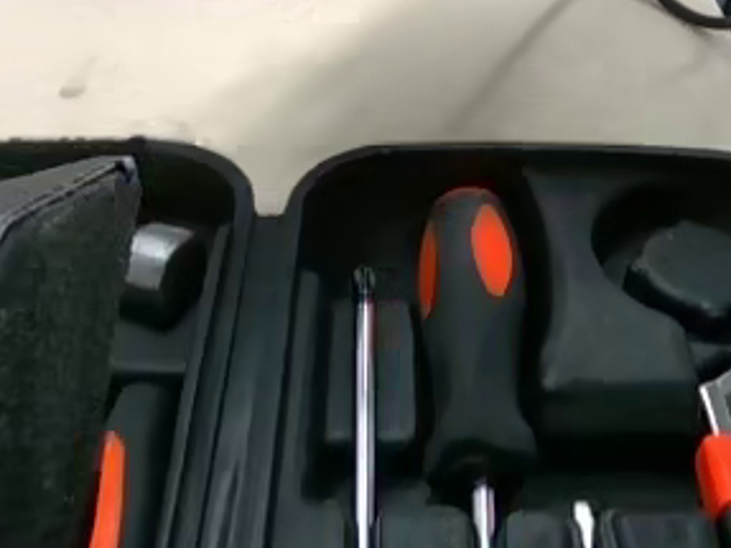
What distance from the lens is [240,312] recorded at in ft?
0.755

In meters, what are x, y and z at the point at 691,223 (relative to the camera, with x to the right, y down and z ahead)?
(0.089, -0.014, 0.268)

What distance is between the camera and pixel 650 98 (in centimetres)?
36.3

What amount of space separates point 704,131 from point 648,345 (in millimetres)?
154

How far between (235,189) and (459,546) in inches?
4.40

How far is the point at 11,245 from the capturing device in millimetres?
71

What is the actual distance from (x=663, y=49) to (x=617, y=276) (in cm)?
16.6

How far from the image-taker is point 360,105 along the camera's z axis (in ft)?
1.188

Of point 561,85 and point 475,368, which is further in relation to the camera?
point 561,85

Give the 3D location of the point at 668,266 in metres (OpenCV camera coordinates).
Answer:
(0.078, -0.002, 0.253)

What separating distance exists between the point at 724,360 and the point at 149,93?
0.228 metres

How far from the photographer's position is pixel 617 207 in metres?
0.258

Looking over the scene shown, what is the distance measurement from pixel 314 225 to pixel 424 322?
41 mm

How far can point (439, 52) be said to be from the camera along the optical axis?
1.279 feet

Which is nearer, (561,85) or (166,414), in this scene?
(166,414)

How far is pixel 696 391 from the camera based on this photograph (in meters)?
0.215

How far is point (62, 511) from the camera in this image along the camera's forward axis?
78mm

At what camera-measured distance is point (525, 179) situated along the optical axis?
0.854ft

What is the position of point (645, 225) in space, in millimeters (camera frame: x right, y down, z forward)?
(76, -13, 266)

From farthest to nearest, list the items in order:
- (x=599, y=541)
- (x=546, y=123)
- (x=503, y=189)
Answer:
(x=546, y=123) > (x=503, y=189) > (x=599, y=541)

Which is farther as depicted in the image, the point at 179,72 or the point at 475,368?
the point at 179,72

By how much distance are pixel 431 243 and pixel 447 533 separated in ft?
0.282

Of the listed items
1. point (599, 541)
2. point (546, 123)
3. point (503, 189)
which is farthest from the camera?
point (546, 123)
